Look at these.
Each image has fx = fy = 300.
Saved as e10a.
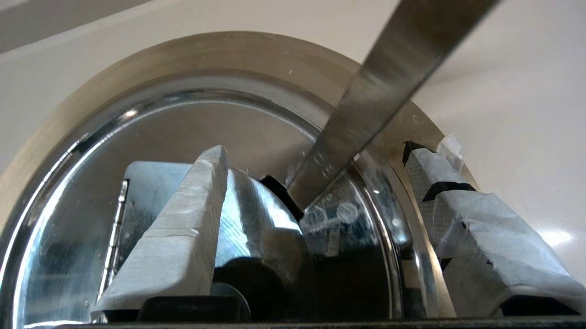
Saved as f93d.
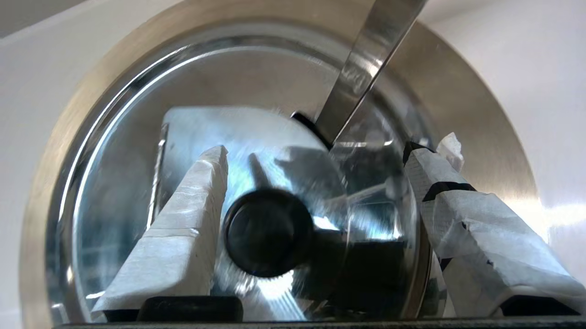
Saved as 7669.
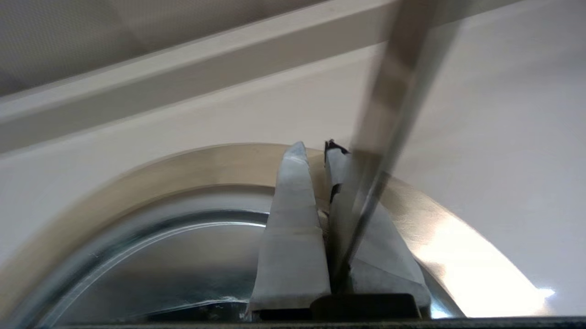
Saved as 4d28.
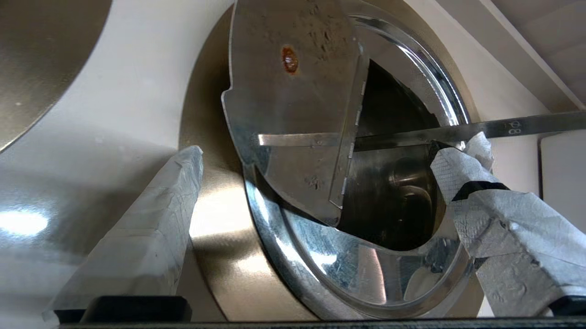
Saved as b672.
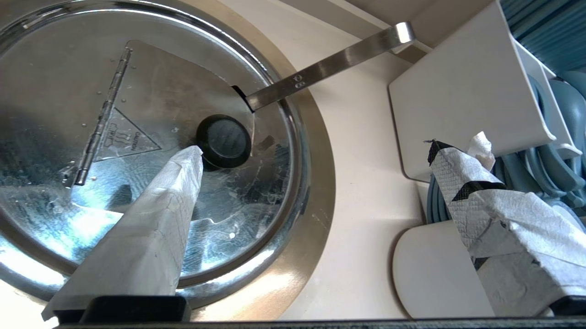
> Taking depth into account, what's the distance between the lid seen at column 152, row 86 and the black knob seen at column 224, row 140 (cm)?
The actual distance between the lid seen at column 152, row 86 and the black knob seen at column 224, row 140 is close to 6.4 cm.
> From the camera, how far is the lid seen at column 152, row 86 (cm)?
Looking through the camera, the lid seen at column 152, row 86 is about 21.0 cm away.
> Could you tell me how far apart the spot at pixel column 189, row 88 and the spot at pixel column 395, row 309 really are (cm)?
The segment joining the spot at pixel column 189, row 88 and the spot at pixel column 395, row 309 has a length of 27.0 cm.
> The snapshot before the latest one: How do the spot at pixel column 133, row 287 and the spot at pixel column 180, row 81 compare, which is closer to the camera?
Of the two, the spot at pixel column 133, row 287 and the spot at pixel column 180, row 81, the one nearest the camera is the spot at pixel column 133, row 287.
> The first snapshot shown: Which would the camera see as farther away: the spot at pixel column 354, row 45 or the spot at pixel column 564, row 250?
Out of the spot at pixel column 354, row 45 and the spot at pixel column 564, row 250, the one further from the camera is the spot at pixel column 354, row 45.
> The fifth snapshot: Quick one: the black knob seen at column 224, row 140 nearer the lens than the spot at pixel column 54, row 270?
no
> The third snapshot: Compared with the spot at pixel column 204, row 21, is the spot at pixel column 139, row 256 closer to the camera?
yes
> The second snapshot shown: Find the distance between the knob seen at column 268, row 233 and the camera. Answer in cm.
The camera is separated from the knob seen at column 268, row 233 by 9.8 cm.
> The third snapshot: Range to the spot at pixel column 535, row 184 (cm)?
The spot at pixel column 535, row 184 sits 13.3 cm from the camera.
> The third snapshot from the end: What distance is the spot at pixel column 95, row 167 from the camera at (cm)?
Measured from the camera, the spot at pixel column 95, row 167 is 16.2 cm away.
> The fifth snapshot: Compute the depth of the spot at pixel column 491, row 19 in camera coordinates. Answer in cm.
The range from the camera to the spot at pixel column 491, row 19 is 27.9 cm.
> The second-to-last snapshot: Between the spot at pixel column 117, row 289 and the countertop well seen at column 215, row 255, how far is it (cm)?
The segment joining the countertop well seen at column 215, row 255 and the spot at pixel column 117, row 289 has a length of 8.3 cm.
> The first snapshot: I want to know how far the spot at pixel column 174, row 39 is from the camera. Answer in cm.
The picture puts the spot at pixel column 174, row 39 at a depth of 17.9 cm.
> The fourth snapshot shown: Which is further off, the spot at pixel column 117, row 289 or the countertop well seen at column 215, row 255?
Of the spot at pixel column 117, row 289 and the countertop well seen at column 215, row 255, the one with the larger depth is the countertop well seen at column 215, row 255.
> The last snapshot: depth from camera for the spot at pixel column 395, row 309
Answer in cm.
The spot at pixel column 395, row 309 appears at a camera distance of 28.1 cm.
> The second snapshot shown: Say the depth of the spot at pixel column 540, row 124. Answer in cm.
The spot at pixel column 540, row 124 is at a depth of 12.8 cm.
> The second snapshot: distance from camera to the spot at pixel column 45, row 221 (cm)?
The spot at pixel column 45, row 221 lies at roughly 19.2 cm from the camera.
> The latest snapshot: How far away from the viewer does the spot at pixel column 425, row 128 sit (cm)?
Measured from the camera, the spot at pixel column 425, row 128 is 32.4 cm away.
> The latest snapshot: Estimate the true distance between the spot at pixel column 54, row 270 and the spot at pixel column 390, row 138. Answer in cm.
The actual distance between the spot at pixel column 54, row 270 and the spot at pixel column 390, row 138 is close to 32.4 cm.
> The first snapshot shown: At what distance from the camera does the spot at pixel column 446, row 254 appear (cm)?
The spot at pixel column 446, row 254 is at a depth of 6.7 cm.
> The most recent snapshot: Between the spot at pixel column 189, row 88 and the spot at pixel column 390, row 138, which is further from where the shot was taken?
Between the spot at pixel column 390, row 138 and the spot at pixel column 189, row 88, the object deeper in the scene is the spot at pixel column 390, row 138.
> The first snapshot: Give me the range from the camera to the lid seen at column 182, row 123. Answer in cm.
The depth of the lid seen at column 182, row 123 is 14.4 cm.
